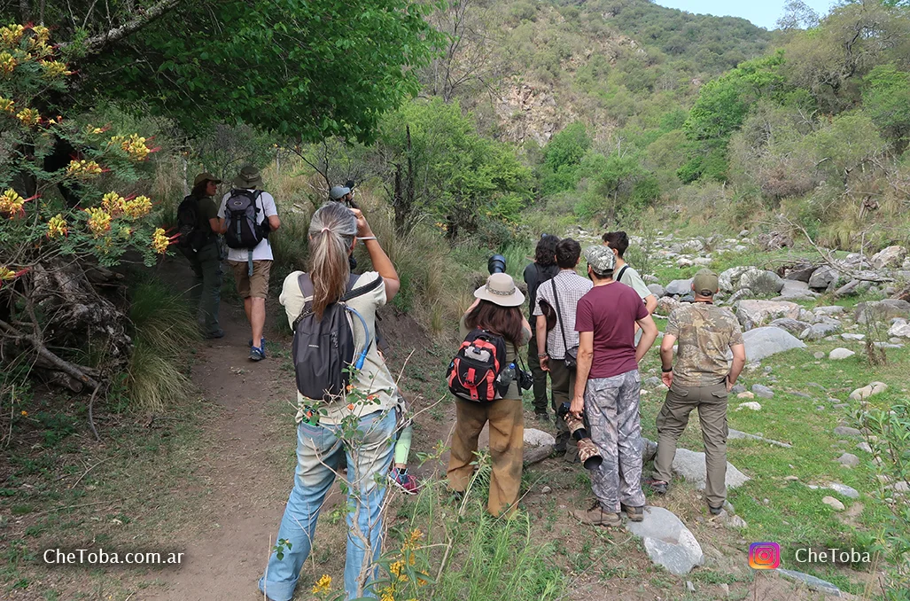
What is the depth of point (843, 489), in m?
4.75
